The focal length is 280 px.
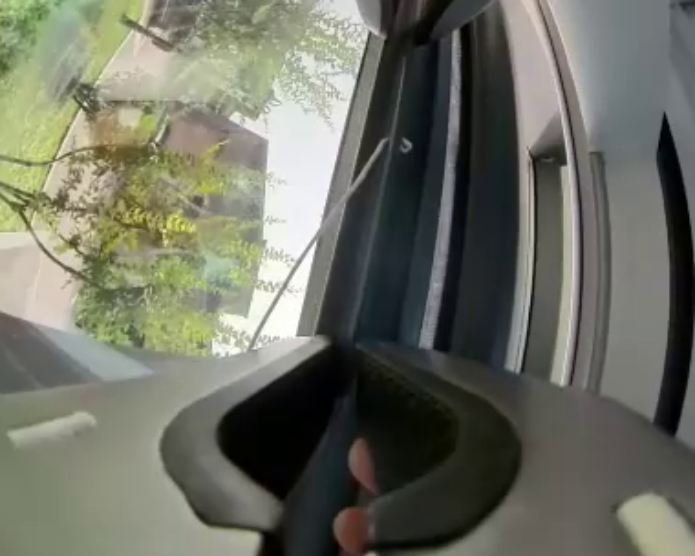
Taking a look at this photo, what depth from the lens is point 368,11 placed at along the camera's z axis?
0.338 feet

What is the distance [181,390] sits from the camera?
6.6 cm

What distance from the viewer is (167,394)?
63mm

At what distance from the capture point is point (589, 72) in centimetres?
32.0

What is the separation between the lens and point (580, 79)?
0.344 meters

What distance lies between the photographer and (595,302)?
0.219 m

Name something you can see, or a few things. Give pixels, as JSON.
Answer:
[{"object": "bar", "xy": [353, 183]}]

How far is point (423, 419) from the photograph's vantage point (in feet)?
0.240

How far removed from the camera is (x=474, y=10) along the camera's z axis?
83mm
